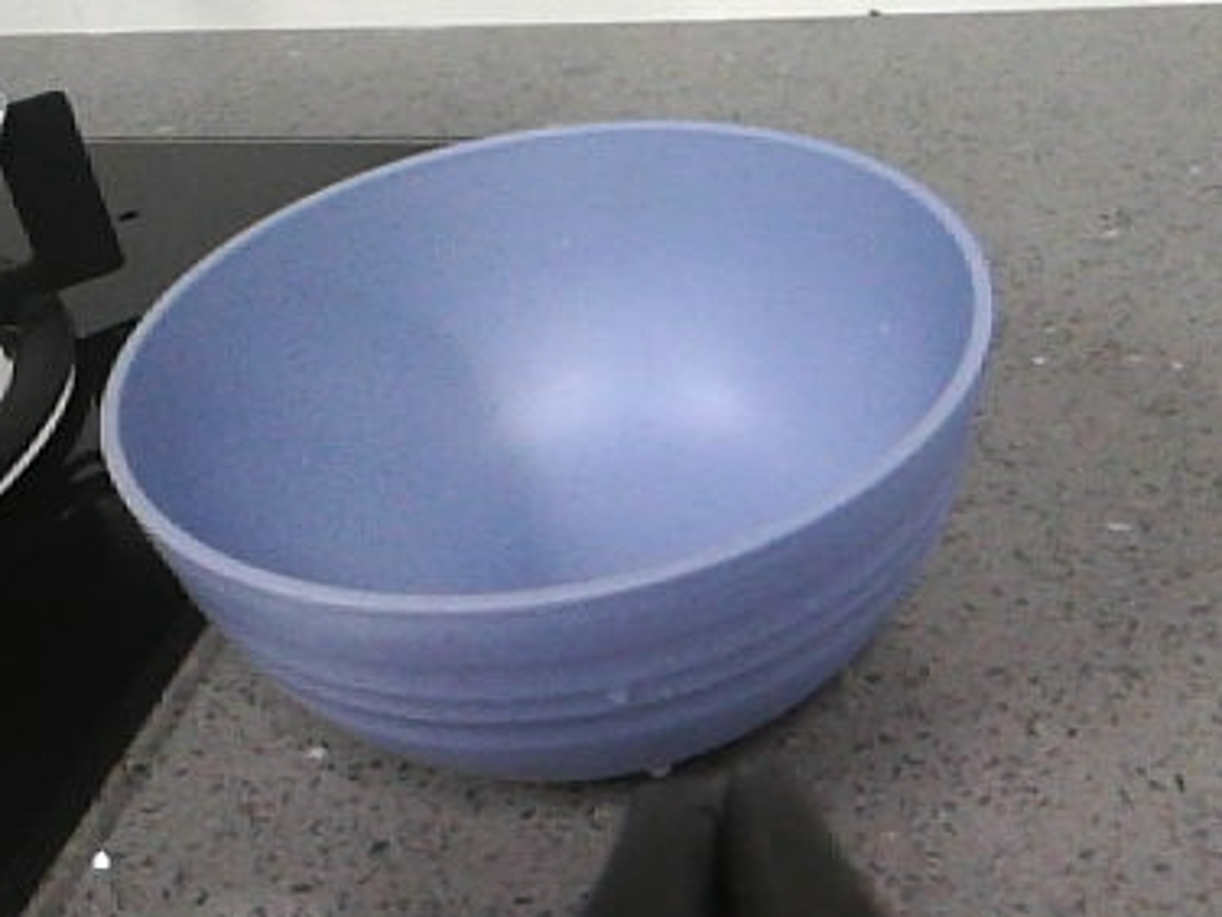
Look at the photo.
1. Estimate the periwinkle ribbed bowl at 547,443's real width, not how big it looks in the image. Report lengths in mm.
The periwinkle ribbed bowl at 547,443: about 134 mm.
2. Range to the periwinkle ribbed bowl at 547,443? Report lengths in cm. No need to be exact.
Close to 34 cm.
